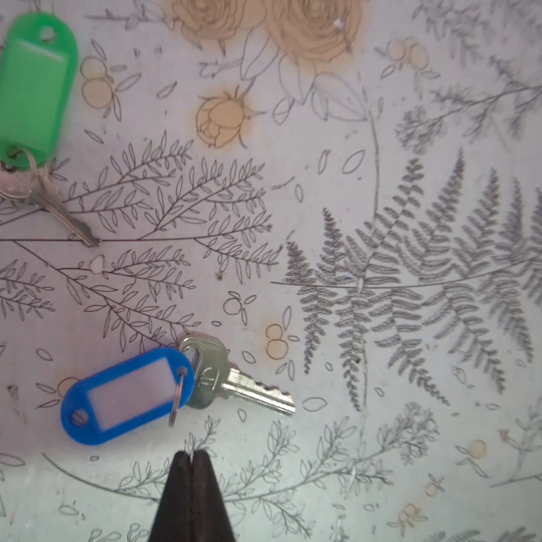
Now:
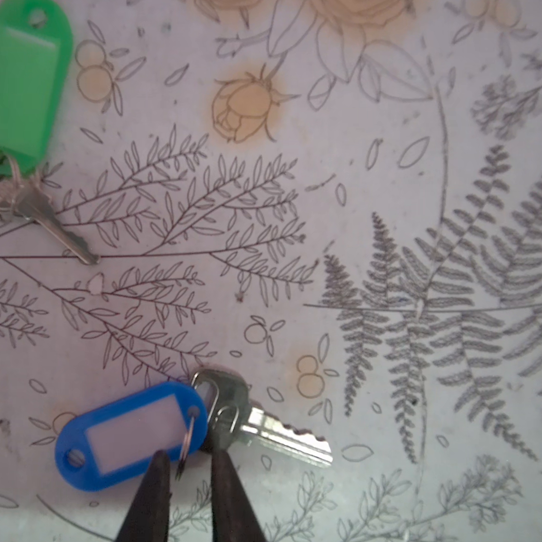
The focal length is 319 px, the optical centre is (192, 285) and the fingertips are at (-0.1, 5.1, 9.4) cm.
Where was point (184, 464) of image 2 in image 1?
[175, 415]
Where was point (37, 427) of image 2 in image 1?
[43, 392]
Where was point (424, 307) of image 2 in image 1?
[363, 284]
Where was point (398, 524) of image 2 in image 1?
[347, 462]
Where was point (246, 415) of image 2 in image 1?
[225, 375]
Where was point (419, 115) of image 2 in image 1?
[357, 132]
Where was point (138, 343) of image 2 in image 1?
[134, 315]
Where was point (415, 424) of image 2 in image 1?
[359, 378]
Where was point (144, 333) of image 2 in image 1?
[139, 307]
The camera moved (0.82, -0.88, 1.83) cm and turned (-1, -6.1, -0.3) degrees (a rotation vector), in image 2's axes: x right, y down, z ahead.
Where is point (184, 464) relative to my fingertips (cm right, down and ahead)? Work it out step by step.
Match in image 1: (175, 415)
Lens distortion: small
With the camera's turn undone = (175, 415) rotated by (1, 6.1, 0.3) degrees = (208, 409)
Disparity in y = 409 - 464 = -55 px
Pixels from centre = 409 - 285 = 124 px
Depth = (focal length * move down - pixels from centre * move ahead) / disparity = (319 * (-0.88) - 124 * 1.83) / (-55) = (-280.72 - 226.92) / (-55) = -507.64 / (-55) = 9.2 cm
Right of the camera: about -0.2 cm
Down from the camera: about 4.8 cm
Offset = (right, down, depth) - fingertips = (-0.2, 4.8, 9.2) - (-0.1, 5.1, 9.4) = (-0.1, -0.3, -0.2) cm
Between the fingers? yes
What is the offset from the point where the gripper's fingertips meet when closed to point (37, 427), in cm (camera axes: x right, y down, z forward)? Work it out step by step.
Match in image 1: (43, 392)
Lens distortion: small
With the camera's turn undone = (43, 392) rotated by (1, 6.1, 0.3) degrees = (83, 381)
Disparity in x = 83 - 37 = 46 px
Pixels from centre = 83 - 192 = -109 px
Depth = (focal length * move right - pixels from centre * move ahead) / disparity = (319 * 0.82 - (-109) * 1.83) / 46 = (261.58 - (-199.47)) / 46 = 461.05 / 46 = 10.0 cm
Right of the camera: about -4.8 cm
Down from the camera: about 4.1 cm
Offset = (right, down, depth) - fingertips = (-4.8, 4.1, 10.0) - (-0.1, 5.1, 9.4) = (-4.7, -1.0, 0.6) cm
Between the fingers? maybe
